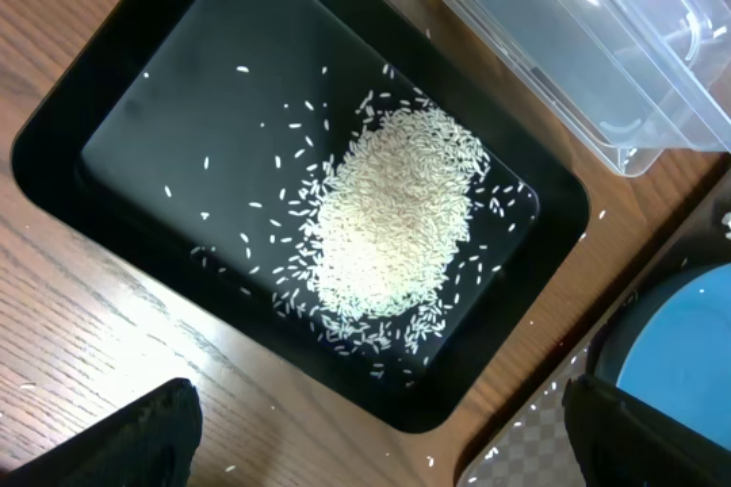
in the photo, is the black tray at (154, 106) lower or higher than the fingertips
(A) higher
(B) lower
A
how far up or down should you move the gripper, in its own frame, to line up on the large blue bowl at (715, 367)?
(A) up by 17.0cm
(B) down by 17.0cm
B
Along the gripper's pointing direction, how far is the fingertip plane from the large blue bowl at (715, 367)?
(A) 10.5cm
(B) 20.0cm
B
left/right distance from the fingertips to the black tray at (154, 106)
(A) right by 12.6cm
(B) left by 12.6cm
B
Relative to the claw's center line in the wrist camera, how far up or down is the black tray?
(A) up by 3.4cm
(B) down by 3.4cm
A
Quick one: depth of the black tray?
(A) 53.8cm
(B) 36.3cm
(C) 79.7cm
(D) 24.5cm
D
